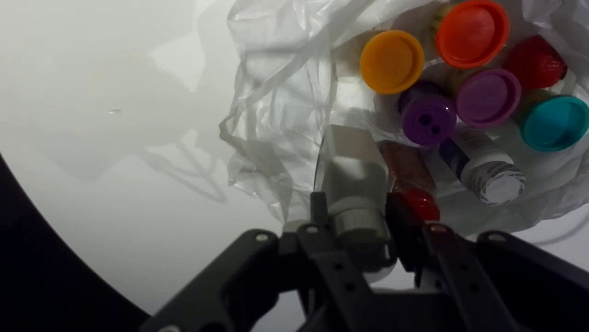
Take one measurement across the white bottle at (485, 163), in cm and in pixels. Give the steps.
Physical size ~ 4.5 cm
Edge pixels: (464, 186), (500, 148)
Size in pixels = sqrt((500 - 464)**2 + (186 - 148)**2) = 52 px
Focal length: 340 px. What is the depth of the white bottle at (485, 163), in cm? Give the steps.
Depth = focal length * physical size / size in pixels = 340 * 4.5 / 52 = 29.4 cm
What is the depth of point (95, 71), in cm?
36.6
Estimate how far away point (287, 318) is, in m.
0.565
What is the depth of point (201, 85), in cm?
36.2
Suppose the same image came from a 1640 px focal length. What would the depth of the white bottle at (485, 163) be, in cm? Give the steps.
Depth = focal length * physical size / size in pixels = 1640 * 4.5 / 52 = 141.9 cm
